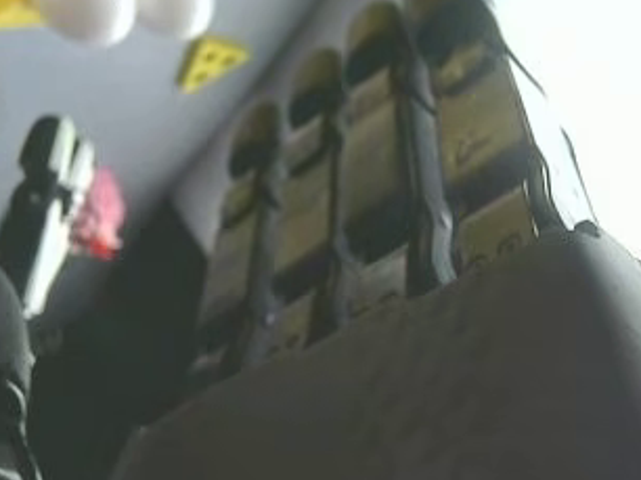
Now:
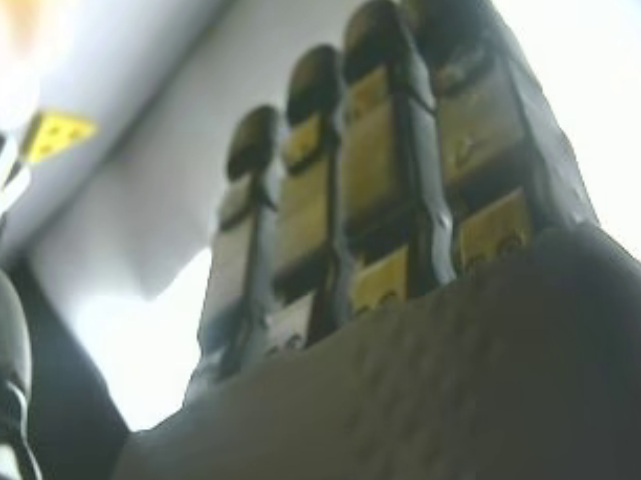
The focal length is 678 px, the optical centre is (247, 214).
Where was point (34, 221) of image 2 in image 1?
[181, 157]
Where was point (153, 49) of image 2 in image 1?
out of view
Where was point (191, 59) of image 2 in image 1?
out of view
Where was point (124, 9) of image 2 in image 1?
out of view
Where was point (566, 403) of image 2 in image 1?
on the gripper
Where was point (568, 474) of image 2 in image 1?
on the gripper
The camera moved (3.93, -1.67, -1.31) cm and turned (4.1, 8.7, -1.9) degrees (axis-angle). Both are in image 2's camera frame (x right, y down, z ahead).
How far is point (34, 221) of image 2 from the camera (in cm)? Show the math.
Same point in image 1: (181, 157)
Lens distortion: small
Corrected for the turn = (181, 157) rotated by (-4.1, -8.7, 1.9) degrees = (76, 201)
Disparity in x = 76 − 34 = 42 px
Pixels from centre = 76 − 247 = -171 px
Depth = (focal length × move right − pixels from centre × move ahead) ÷ disparity = (678 × 3.93 − (-171) × (-1.31)) ÷ 42 = (2664.54 − 224.01) ÷ 42 = 2440.53 ÷ 42 = 58.1 cm
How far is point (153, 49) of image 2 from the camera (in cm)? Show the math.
Same point in image 1: out of view, so can't triangulate
Depth by eye ≈ 42.7 cm
